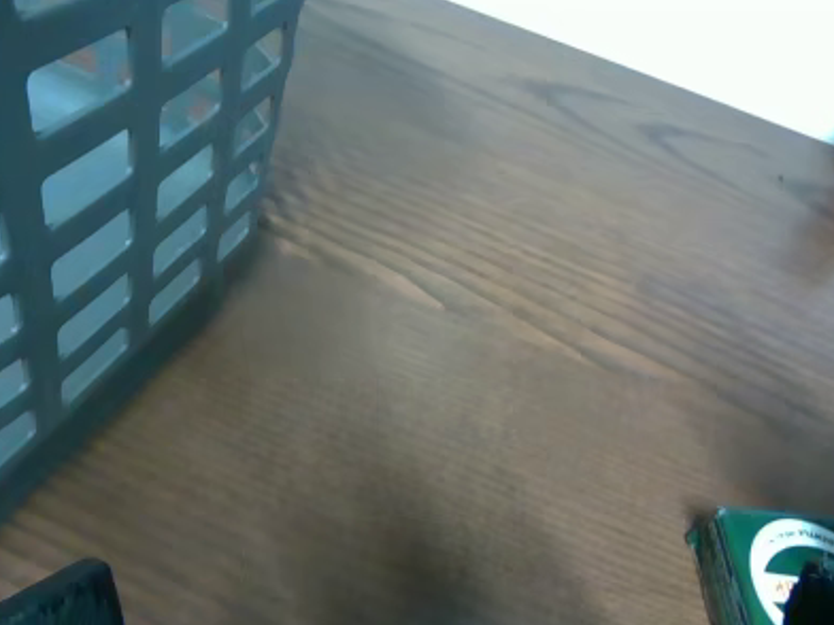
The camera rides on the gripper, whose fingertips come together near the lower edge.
distance, fingertips to the green box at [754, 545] (centimetres)	19.0
